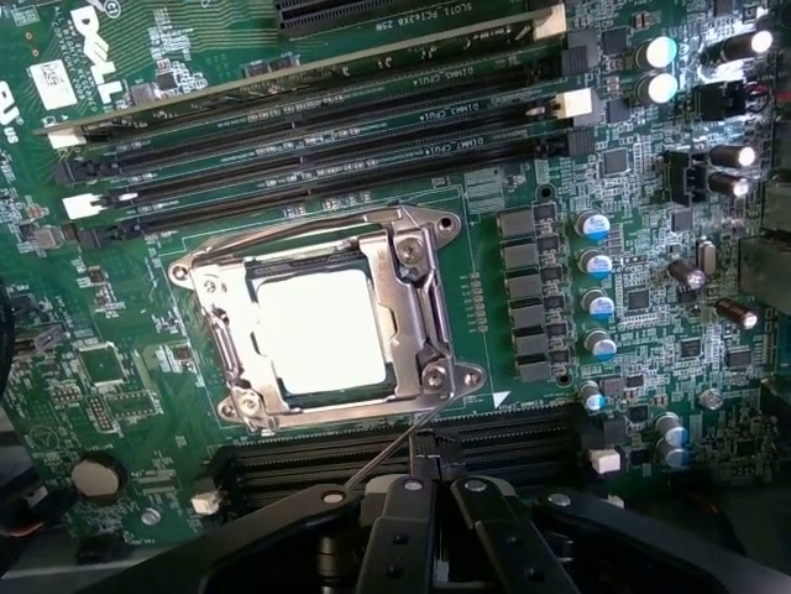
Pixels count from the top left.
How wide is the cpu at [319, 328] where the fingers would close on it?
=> 4.3 centimetres wide.
